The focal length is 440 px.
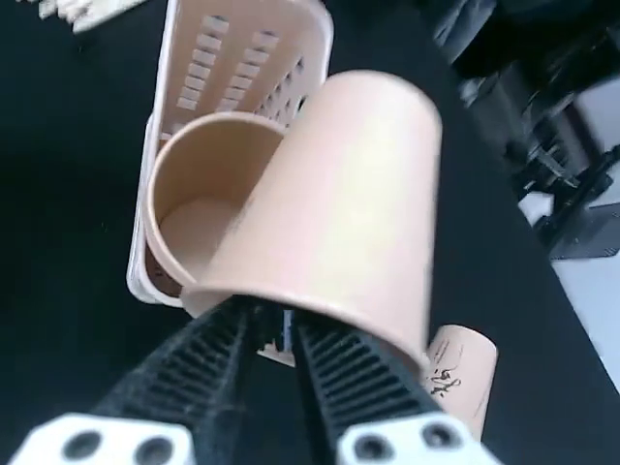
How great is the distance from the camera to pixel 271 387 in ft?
1.140

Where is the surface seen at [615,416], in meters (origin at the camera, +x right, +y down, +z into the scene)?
(0.367, 0.224, 0.515)

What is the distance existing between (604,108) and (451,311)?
1343mm

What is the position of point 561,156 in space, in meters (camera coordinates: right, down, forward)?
(0.825, -0.223, 1.420)

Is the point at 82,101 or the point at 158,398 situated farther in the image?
the point at 82,101

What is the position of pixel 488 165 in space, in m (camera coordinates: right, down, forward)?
(0.201, -0.066, 0.482)

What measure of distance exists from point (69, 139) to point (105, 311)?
0.404 feet

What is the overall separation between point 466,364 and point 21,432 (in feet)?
1.006

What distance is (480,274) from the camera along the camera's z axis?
1.496 ft

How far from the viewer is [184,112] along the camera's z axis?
0.303 metres

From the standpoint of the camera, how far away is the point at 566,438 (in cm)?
47.7

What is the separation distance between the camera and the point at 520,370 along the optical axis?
461 mm

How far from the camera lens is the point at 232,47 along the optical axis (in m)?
0.244

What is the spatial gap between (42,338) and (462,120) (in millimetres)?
431

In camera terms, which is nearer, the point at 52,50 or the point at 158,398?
the point at 158,398

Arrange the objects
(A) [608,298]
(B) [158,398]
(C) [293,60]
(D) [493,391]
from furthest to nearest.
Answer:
1. (A) [608,298]
2. (D) [493,391]
3. (C) [293,60]
4. (B) [158,398]

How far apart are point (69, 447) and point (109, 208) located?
0.878ft

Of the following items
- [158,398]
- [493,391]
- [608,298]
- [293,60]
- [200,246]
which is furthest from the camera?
[608,298]

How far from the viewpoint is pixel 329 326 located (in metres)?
0.108

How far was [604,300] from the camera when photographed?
86.3 cm

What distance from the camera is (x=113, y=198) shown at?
0.319 meters

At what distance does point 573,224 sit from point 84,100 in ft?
4.005
